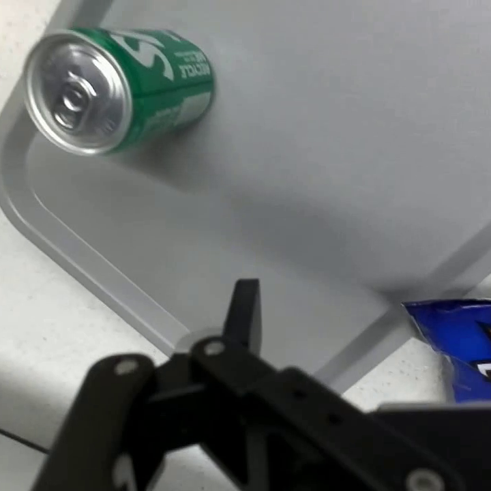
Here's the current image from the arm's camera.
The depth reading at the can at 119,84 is 22 centimeters.
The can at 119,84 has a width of 5 centimeters.
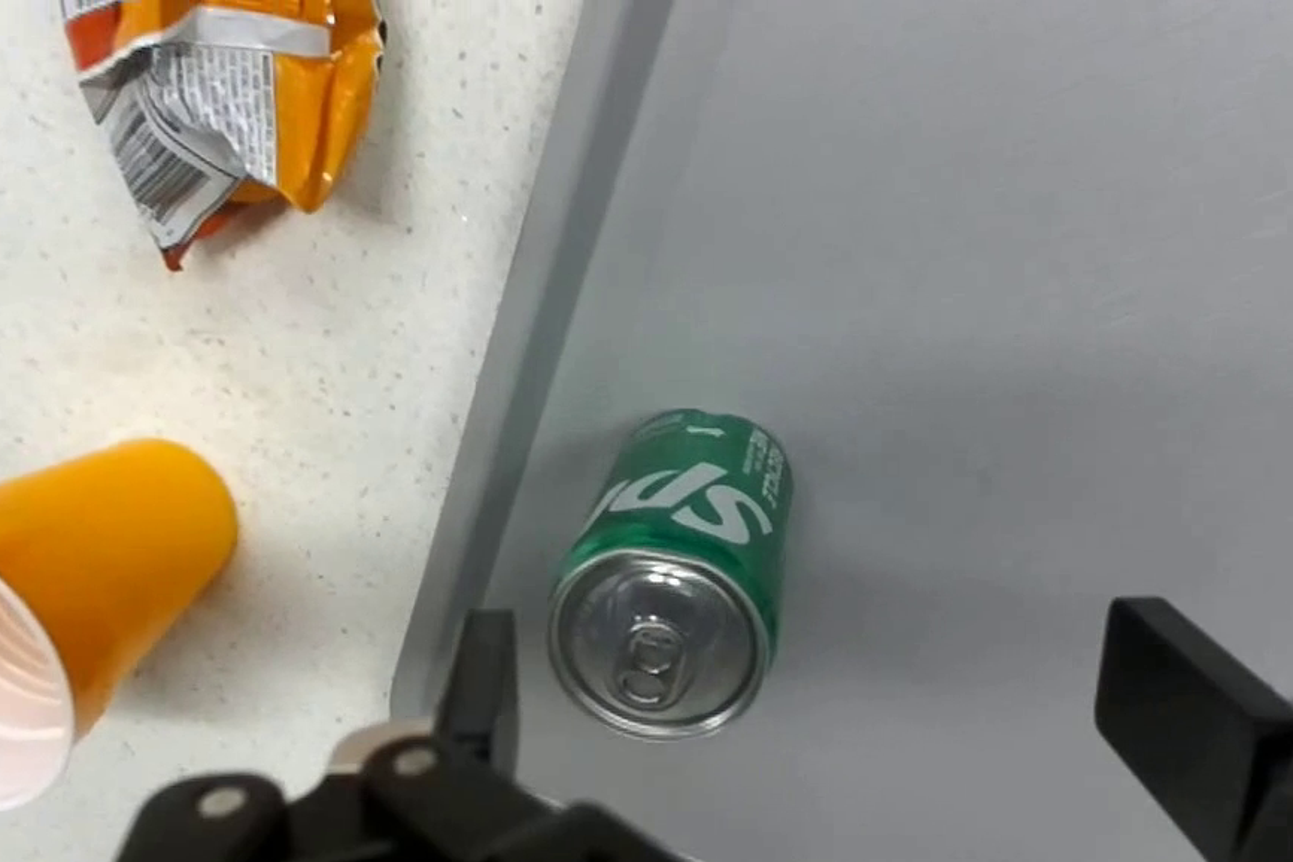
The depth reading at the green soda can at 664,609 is 26 centimeters.
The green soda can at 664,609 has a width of 5 centimeters.
